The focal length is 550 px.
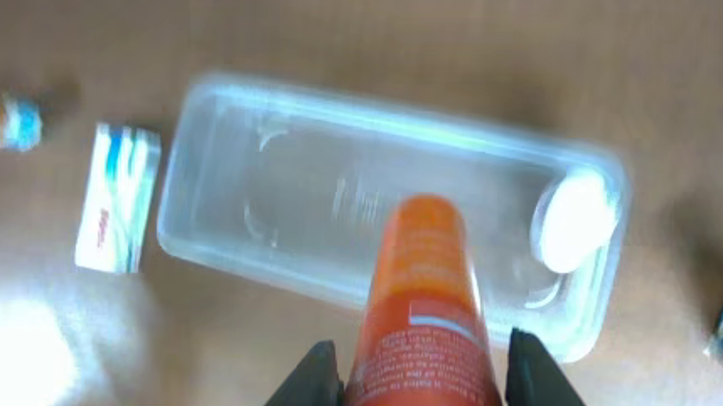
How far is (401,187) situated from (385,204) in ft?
0.07

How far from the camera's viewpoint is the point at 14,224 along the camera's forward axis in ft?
1.90

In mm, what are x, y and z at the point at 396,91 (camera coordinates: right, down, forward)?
(32, -98, 476)

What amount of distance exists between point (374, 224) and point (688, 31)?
30.3 centimetres

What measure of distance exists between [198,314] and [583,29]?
1.391 ft

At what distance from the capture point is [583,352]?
0.43 meters

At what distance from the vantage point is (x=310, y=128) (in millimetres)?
496

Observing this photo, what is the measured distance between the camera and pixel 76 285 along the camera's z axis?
0.56 meters

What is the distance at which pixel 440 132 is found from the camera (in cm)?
46.5

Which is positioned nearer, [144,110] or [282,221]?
[282,221]

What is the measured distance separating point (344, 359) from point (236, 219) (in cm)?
15.9

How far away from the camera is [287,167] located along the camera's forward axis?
50.2cm

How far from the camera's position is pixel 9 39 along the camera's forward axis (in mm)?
589

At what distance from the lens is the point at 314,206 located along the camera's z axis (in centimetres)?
49.4

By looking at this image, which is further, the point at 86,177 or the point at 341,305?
the point at 86,177

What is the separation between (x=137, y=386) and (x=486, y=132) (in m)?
0.40

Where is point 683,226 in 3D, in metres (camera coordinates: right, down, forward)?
(0.253, 0.019, 0.412)

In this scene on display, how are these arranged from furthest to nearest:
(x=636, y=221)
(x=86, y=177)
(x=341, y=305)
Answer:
(x=86, y=177)
(x=341, y=305)
(x=636, y=221)

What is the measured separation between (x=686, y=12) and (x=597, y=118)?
4.39 inches

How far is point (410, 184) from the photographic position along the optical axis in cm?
47.1

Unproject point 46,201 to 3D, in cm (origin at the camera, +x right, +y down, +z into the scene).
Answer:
(-31.4, -0.3, 56.8)

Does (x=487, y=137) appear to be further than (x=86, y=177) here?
No

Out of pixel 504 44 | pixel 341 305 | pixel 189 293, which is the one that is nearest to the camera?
pixel 504 44
